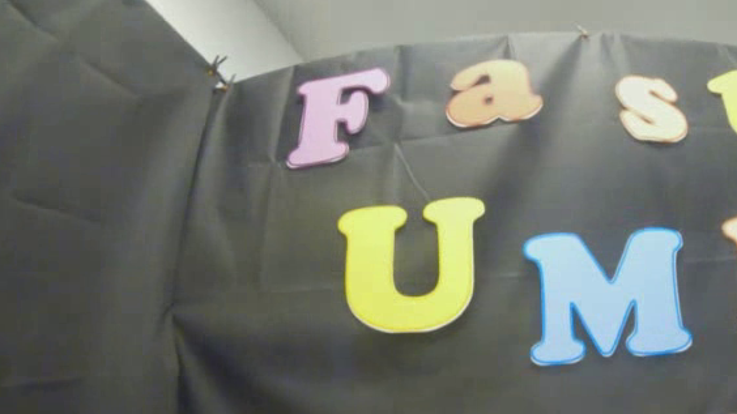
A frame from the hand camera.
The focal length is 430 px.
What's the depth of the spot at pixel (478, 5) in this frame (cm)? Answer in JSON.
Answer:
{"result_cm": 259}
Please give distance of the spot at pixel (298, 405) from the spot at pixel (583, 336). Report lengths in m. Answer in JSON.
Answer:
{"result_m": 0.69}
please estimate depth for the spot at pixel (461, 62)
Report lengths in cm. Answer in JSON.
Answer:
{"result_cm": 121}
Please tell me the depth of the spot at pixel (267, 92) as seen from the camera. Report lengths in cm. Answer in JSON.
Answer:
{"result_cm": 142}
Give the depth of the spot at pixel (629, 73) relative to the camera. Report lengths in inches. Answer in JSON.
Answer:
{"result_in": 40}
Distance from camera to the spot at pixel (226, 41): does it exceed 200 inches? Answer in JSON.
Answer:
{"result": false}
